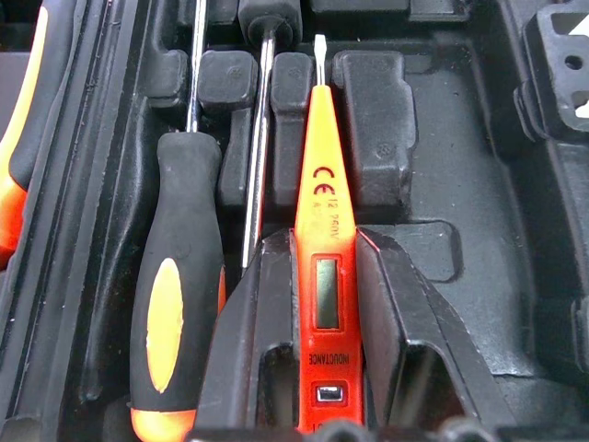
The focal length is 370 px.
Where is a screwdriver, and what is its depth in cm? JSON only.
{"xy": [329, 367], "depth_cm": 8.6}
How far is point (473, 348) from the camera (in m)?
0.061
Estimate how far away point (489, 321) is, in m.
0.102
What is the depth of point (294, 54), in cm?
11.2
